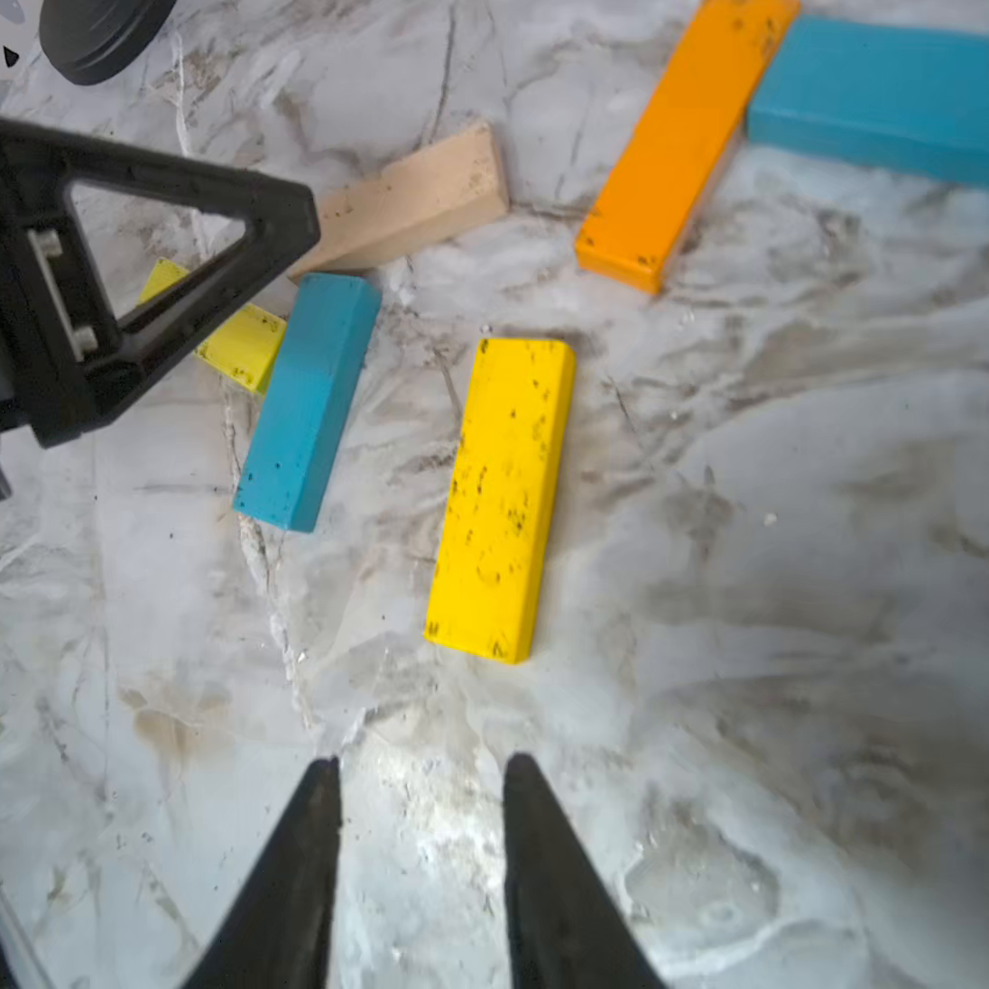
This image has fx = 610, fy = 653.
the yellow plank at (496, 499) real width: 3.2 cm
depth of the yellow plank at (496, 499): 18.2 cm
